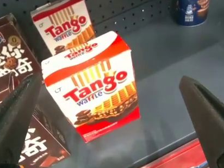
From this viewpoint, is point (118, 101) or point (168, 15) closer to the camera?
point (118, 101)

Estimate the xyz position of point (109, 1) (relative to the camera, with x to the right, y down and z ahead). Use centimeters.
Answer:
(-0.6, -17.8, 39.4)

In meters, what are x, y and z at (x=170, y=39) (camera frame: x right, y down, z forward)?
(0.128, -0.098, 0.411)

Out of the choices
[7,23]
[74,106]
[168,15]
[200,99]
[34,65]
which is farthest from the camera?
[168,15]

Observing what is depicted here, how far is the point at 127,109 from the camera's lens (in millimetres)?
263

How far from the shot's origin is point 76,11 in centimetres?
32.1

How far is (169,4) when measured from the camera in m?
0.461

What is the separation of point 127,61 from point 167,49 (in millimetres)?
218

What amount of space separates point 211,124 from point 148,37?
0.363 metres

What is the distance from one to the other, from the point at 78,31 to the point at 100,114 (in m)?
0.183

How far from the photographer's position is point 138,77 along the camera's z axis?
1.155 feet

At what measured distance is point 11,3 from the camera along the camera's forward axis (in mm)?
311

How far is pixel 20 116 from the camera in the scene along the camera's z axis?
0.086 m

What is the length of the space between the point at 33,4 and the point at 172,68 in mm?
290

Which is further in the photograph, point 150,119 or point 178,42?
point 178,42

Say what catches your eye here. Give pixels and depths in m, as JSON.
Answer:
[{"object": "wafer box", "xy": [93, 91], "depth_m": 0.211}]

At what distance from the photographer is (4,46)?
0.298 m

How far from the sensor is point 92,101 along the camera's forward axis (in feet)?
0.727
